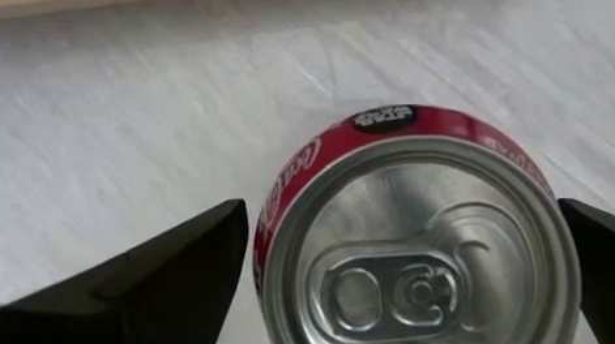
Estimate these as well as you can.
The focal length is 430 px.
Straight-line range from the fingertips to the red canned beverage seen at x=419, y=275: 2.4 centimetres.
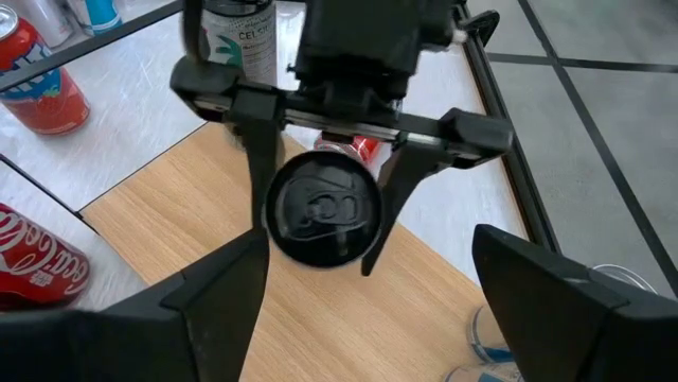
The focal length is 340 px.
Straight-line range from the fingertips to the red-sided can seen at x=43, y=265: 27.9 centimetres.
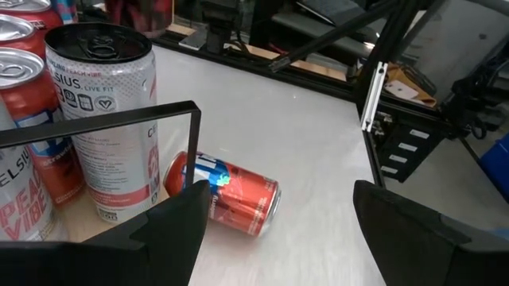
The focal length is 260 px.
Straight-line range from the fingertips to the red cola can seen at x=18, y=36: 23.1 centimetres.
